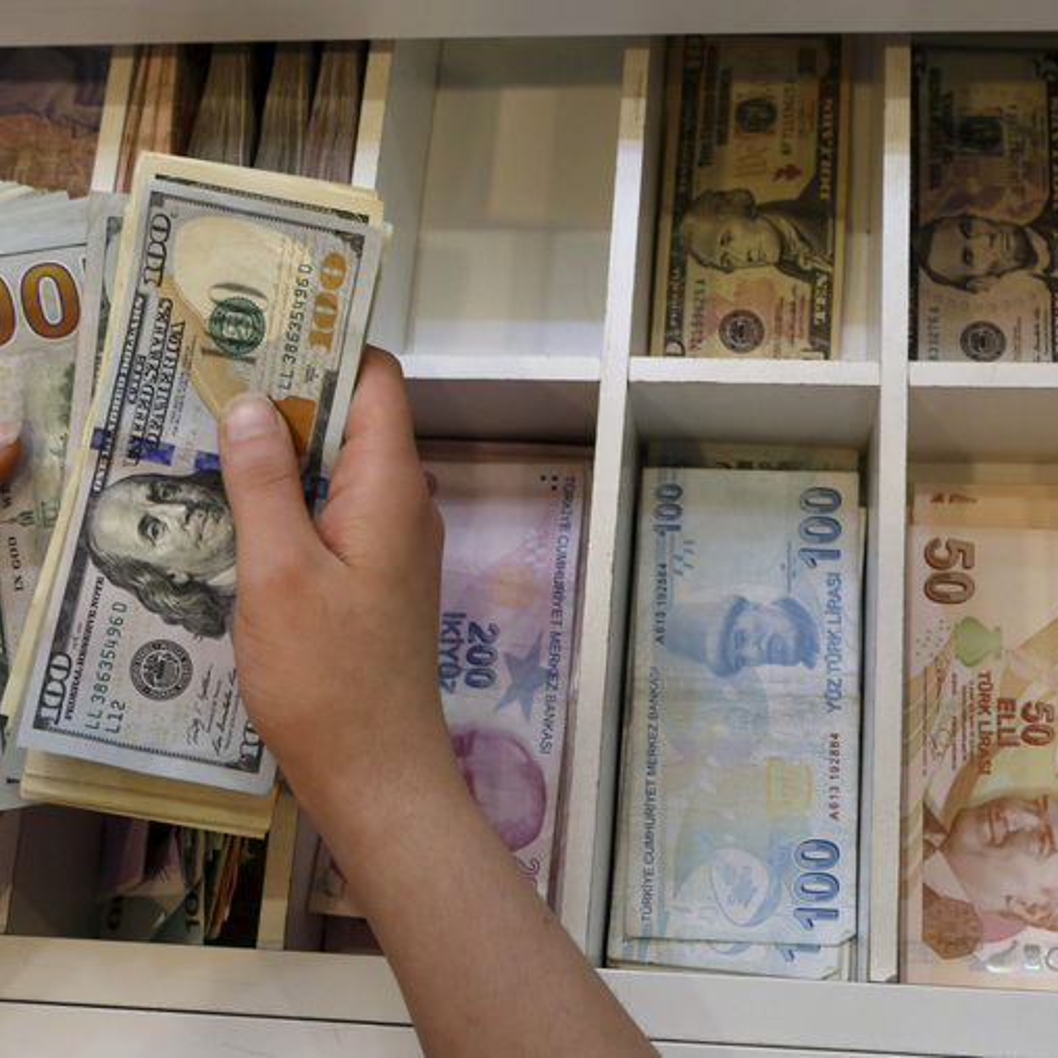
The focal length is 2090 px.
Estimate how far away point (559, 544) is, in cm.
63.3
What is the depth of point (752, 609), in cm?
61.9
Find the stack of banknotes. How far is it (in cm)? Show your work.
Position in the image: (98, 455)
Endpoints: (92, 804), (148, 155)
Size in the image = √((148 − 92)² + (804 − 155)²) = 651 px
Physical size ≈ 16.8 cm
Depth = focal length × physical size ÷ size in the image = 2090 × 16.8 ÷ 651 = 53.9 cm
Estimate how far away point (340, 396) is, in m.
0.538
